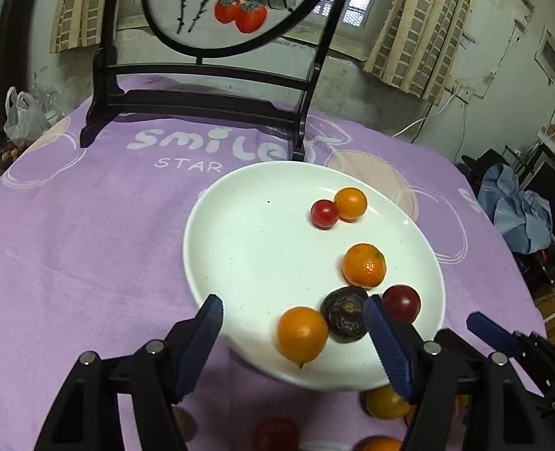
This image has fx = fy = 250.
distance camera to pixel column 349, row 297 (meters) ... 0.186
pixel column 271, row 137 vs pixel column 81, row 231 farther ... pixel column 271, row 137
distance from camera to pixel column 428, row 50 (meters) ... 0.589
